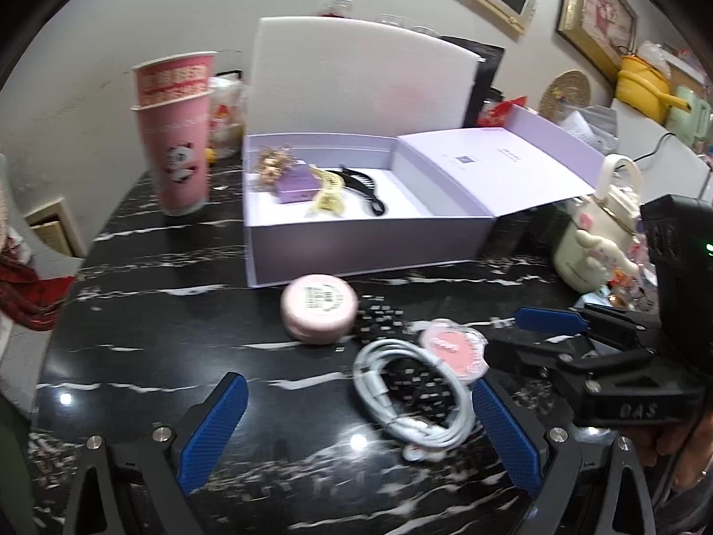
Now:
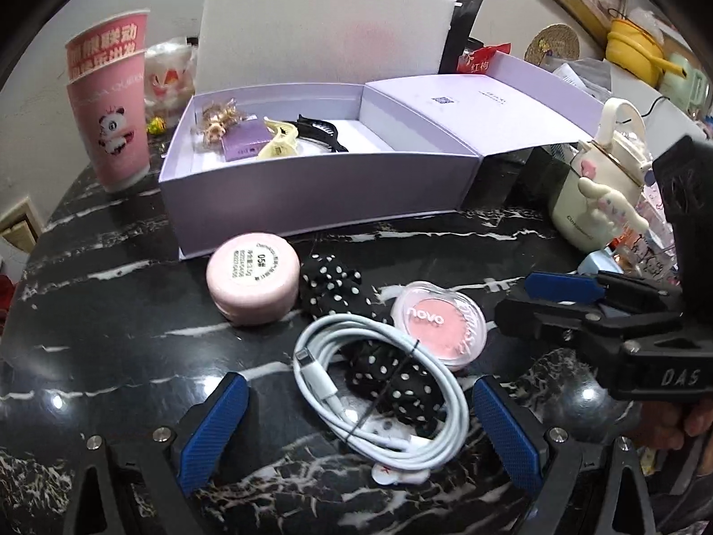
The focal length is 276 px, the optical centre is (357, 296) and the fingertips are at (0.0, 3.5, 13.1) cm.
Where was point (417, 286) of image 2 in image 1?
[439, 322]
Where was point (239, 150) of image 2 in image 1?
[293, 195]
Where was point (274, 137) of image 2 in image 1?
[323, 186]
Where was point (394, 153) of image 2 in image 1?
[423, 217]
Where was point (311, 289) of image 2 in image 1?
[363, 320]
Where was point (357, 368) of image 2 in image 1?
[398, 377]
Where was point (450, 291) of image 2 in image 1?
[464, 326]
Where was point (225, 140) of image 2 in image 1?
[280, 183]
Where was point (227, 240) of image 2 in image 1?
[298, 278]
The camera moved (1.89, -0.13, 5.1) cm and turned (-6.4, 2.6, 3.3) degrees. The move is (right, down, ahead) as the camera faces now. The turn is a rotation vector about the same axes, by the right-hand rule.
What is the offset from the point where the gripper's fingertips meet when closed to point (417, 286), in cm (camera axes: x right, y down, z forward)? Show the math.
Match in image 1: (439, 322)
Lens distortion: small
With the camera's turn undone = (439, 322) rotated by (6.4, -2.6, -3.3) degrees = (426, 287)
Disparity in x = 426 - 417 = 9 px, too small to triangulate
Depth ≈ 15.5 cm
Right of the camera = (x - centre x) × depth / focal length = (417 - 357) × 15.5 / 276 = 3.4 cm
Down from the camera = (y - centre y) × depth / focal length = (286 - 296) × 15.5 / 276 = -0.6 cm
From the fingertips = (right, down, depth) - fingertips = (3.4, -0.6, 15.5) - (0.0, 3.5, 13.1) = (3.4, -4.1, 2.4) cm
Between the fingers? no
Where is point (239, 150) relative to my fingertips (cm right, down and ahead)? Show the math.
Match in image 1: (293, 195)
Lens distortion: too large to triangulate
Depth ≈ 21.2 cm
Right of the camera ≈ -10.9 cm
Down from the camera ≈ -13.5 cm
From the fingertips = (right, down, depth) - fingertips = (-10.9, -13.5, 21.2) - (0.0, 3.5, 13.1) = (-10.9, -17.0, 8.1) cm
Between the fingers? no
